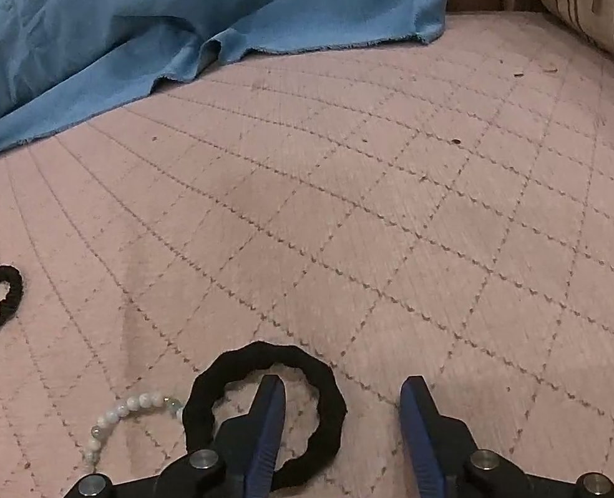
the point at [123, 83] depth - 14.5 inches
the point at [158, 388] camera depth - 5.6 inches
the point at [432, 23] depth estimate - 12.3 inches
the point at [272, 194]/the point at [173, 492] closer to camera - The point at [173, 492]
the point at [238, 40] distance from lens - 13.8 inches
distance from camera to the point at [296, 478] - 4.1 inches
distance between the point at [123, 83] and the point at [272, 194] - 11.8 inches
